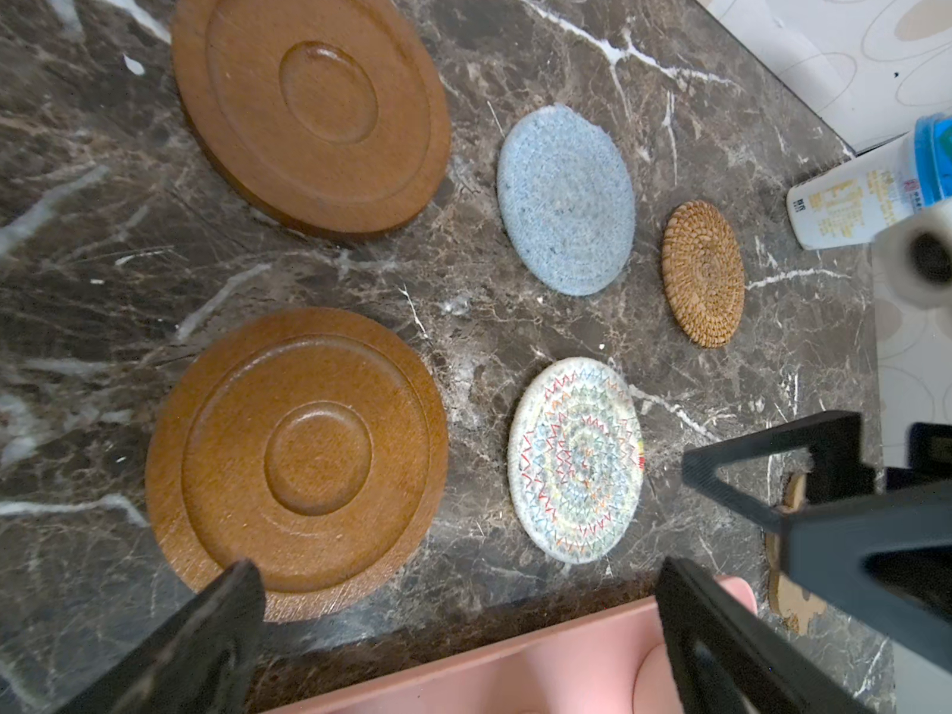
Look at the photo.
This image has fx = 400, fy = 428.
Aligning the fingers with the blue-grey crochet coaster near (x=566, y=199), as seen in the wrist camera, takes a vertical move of 59mm up.
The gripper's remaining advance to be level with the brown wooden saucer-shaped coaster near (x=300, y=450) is 61mm.
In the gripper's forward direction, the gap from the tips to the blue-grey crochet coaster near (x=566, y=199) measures 185mm.
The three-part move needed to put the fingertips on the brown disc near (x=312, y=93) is 61mm left, 104mm up and 131mm forward.
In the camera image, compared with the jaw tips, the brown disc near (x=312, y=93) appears higher.
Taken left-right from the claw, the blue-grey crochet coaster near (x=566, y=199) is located 62mm right.
